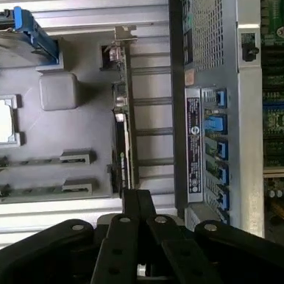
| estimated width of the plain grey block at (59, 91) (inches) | 1.2 |
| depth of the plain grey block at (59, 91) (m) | 0.226 |
